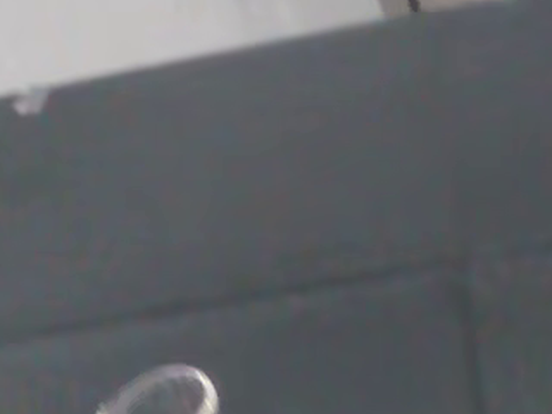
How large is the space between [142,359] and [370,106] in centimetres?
27.3

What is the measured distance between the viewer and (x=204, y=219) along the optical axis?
0.704 m

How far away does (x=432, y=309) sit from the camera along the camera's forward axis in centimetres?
57.3

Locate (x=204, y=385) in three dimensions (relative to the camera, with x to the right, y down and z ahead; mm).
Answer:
(-18, 45, 270)

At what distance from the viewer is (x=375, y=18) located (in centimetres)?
204.5

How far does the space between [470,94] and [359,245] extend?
0.177 m

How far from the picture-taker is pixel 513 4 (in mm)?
846

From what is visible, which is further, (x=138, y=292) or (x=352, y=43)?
(x=352, y=43)

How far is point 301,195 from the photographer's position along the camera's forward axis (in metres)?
0.697

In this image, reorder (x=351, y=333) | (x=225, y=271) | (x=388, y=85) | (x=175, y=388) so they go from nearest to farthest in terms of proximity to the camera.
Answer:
(x=175, y=388)
(x=351, y=333)
(x=225, y=271)
(x=388, y=85)

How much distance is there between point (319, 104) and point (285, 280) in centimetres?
20.5

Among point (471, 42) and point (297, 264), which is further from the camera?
point (471, 42)

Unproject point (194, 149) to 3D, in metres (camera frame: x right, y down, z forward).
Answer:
(-0.060, -0.043, 0.784)

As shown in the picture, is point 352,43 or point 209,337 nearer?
point 209,337

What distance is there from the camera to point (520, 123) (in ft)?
2.300

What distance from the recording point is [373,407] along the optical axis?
20.69 inches

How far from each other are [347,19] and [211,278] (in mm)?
1456

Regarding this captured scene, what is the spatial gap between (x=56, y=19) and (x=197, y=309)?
140.1 centimetres

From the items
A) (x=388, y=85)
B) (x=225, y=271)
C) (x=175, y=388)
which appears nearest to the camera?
(x=175, y=388)

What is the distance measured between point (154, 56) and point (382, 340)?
1.504 m

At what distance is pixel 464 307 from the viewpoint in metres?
0.567

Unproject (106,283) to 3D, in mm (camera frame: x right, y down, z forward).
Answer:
(-106, 48, 673)

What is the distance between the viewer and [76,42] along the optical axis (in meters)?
1.955
